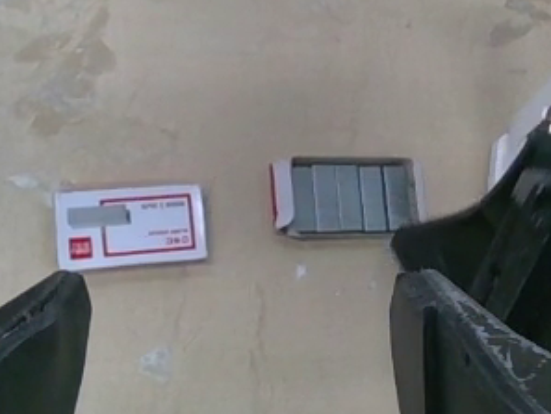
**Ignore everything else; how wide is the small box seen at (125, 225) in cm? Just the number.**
3.5

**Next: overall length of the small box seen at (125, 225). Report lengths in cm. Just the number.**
6.8

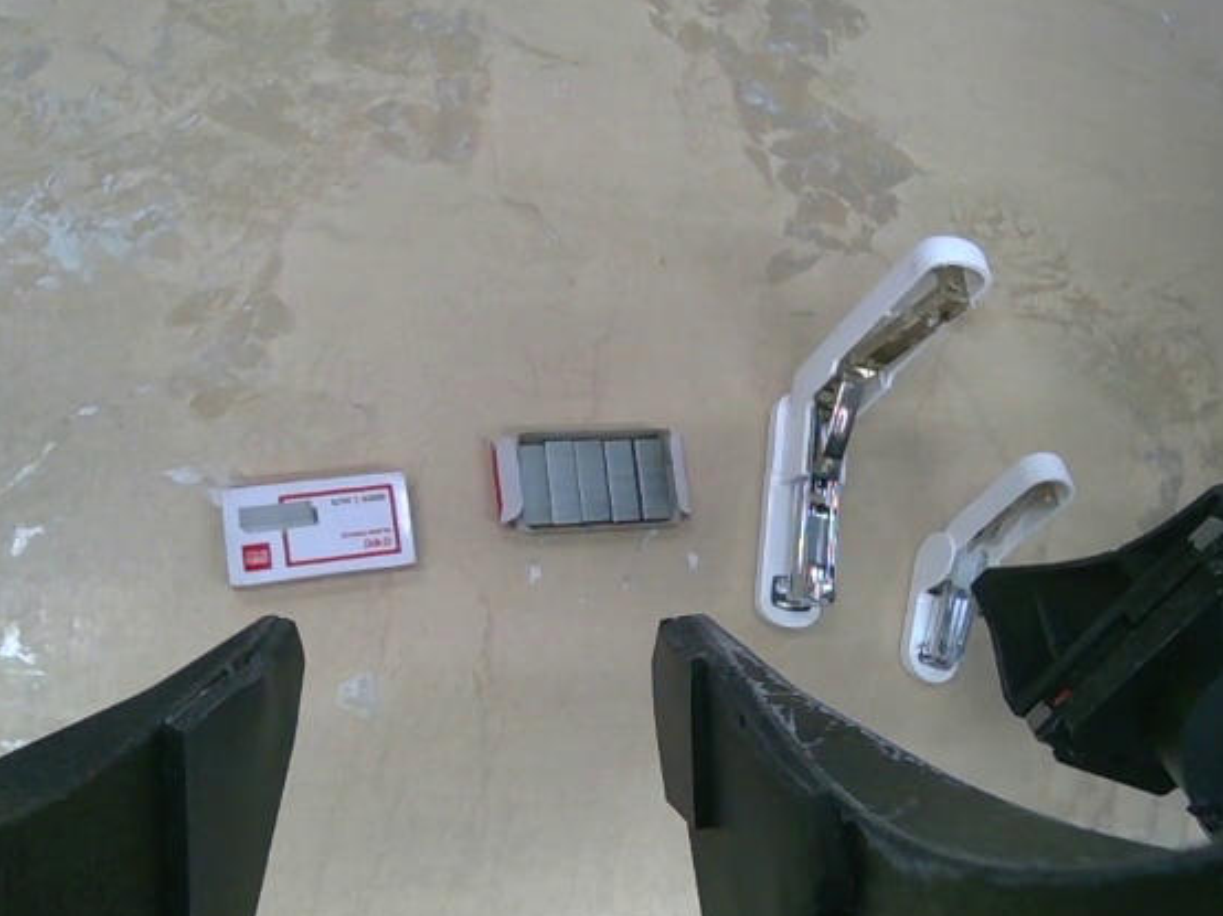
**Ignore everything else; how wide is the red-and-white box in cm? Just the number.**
3.6

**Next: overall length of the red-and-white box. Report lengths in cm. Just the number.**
6.8

